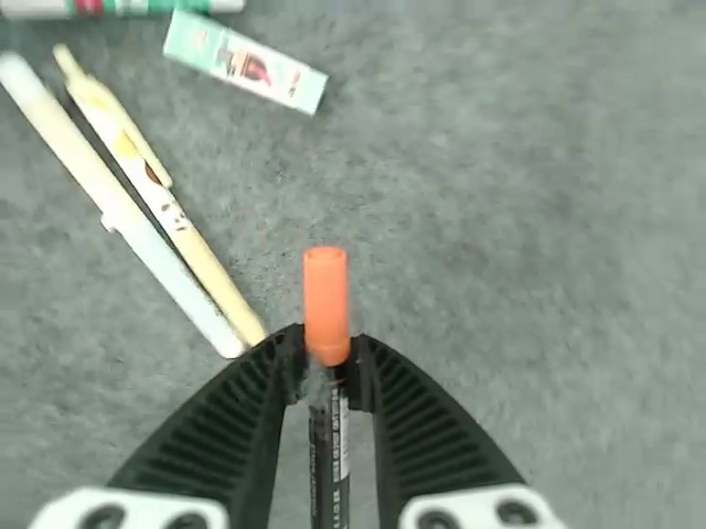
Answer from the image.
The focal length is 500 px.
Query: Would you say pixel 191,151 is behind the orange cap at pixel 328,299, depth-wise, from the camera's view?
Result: Yes
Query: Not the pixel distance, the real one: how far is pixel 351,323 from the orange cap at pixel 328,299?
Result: 0.127 m
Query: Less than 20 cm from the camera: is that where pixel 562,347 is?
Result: No
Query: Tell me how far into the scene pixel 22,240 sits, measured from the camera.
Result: 0.203 m
